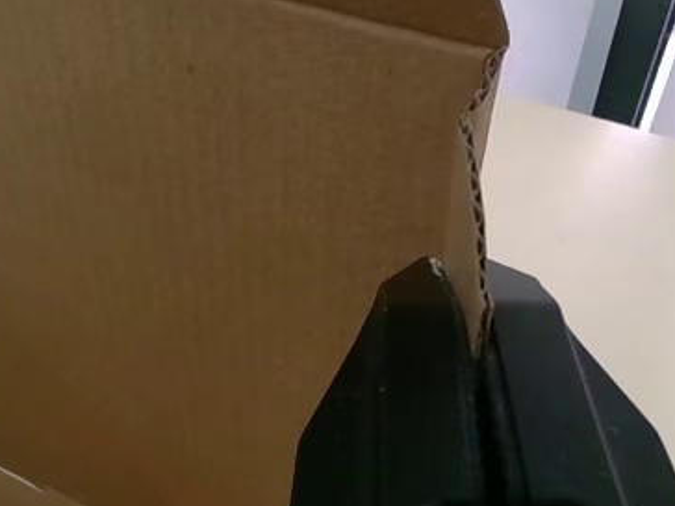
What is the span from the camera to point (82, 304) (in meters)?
0.167

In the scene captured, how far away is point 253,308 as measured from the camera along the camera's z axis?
140mm

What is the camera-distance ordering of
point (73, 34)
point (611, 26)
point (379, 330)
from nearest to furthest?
point (379, 330) < point (73, 34) < point (611, 26)

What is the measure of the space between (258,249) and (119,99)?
0.111 ft

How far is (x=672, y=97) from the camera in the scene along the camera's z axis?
31.27 inches

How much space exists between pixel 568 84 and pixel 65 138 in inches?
30.32

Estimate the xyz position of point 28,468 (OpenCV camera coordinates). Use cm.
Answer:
(-9.7, 6.8, 24.1)

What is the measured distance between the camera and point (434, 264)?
0.085m

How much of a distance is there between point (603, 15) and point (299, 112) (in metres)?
0.743

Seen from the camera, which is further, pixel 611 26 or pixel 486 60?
pixel 611 26

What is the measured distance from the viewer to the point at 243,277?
13.6cm

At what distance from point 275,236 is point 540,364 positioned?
0.215 feet

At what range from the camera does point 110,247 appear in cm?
14.9

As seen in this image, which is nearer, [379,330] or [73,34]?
[379,330]

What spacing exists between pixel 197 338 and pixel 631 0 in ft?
2.339

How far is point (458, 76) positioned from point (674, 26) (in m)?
0.779

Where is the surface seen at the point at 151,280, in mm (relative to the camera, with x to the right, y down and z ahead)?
(-37, 5, 150)

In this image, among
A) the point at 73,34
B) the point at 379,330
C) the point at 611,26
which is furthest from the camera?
the point at 611,26

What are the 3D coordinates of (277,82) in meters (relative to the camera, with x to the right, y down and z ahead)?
(-0.009, -0.024, 0.104)

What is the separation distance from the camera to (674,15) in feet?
2.404

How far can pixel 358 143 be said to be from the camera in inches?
4.08

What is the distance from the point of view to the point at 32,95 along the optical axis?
0.429 ft

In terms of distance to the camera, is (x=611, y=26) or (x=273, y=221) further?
(x=611, y=26)
